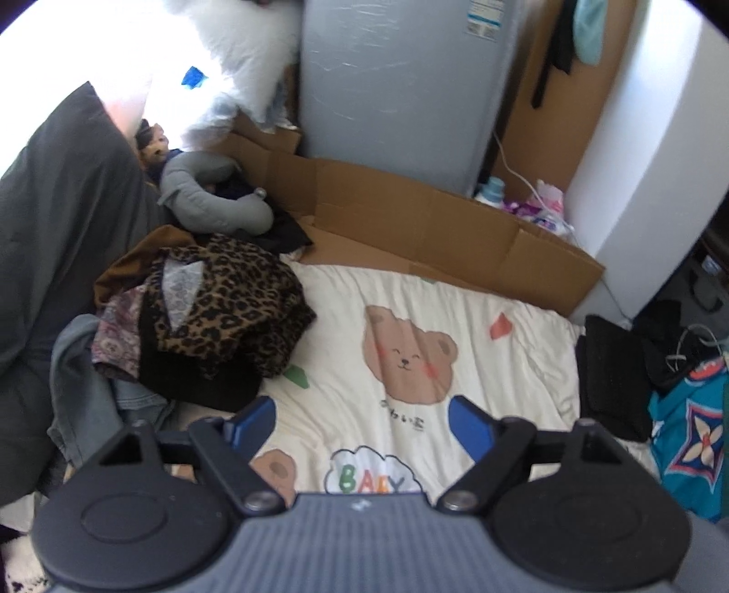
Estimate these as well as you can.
(1) Figure out whether the surface at x=580, y=322 or the surface at x=623, y=397 is nearer the camera.
Solution: The surface at x=623, y=397
(2) Could you estimate how far the surface at x=560, y=222 is from the camera, in centimeters?
Solution: Approximately 70.4 centimeters
(3) Report the depth difference of the surface at x=142, y=313 with respect to the surface at x=240, y=546. Report lengths in centimeters.
Solution: Approximately 43.5 centimeters
(4) From the camera, how far is the surface at x=581, y=305, in centimeters?
Solution: Approximately 76.2 centimeters
(5) What's the distance to the surface at x=579, y=362 from the camera position, in centimeters?
Solution: Approximately 69.6 centimeters
(6) Based on this photo, what's the distance between the surface at x=580, y=322 and the surface at x=581, y=305, in centimeters?
Solution: Approximately 6.5 centimeters
